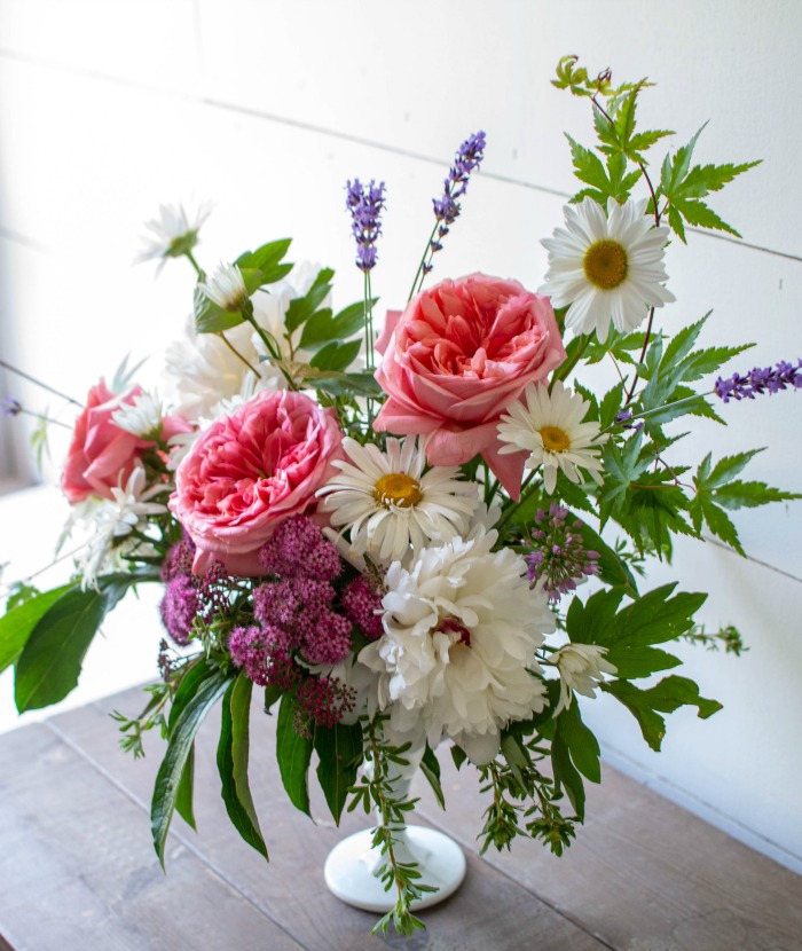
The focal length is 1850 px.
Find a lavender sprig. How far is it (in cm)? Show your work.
Location: (450, 201)
Edges: (410, 299), (478, 132)
Apparent size = √((478 - 410)² + (299 - 132)²) = 180 px
Physical size ≈ 10.1 cm
Distance = focal length · physical size / apparent size = 1850 · 10.1 / 180 = 103.8 cm
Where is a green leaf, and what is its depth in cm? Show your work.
Location: (180, 757)
Edges: (159, 861), (217, 670)
Apparent size = √((217 - 159)² + (861 - 670)²) = 200 px
Physical size ≈ 11.4 cm
Distance = focal length · physical size / apparent size = 1850 · 11.4 / 200 = 105.5 cm
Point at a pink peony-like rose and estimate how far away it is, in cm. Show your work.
Location: (465, 368)
Edges: (426, 455), (504, 281)
Apparent size = √((504 - 426)² + (455 - 281)²) = 191 px
Physical size ≈ 10.2 cm
Distance = focal length · physical size / apparent size = 1850 · 10.2 / 191 = 98.8 cm
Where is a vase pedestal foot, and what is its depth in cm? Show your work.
Location: (367, 859)
Edges: (323, 875), (464, 861)
Apparent size = √((464 - 323)² + (875 - 861)²) = 142 px
Physical size ≈ 9.2 cm
Distance = focal length · physical size / apparent size = 1850 · 9.2 / 142 = 119.9 cm
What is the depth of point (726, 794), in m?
1.281
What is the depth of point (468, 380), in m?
0.965
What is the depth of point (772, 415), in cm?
116.7
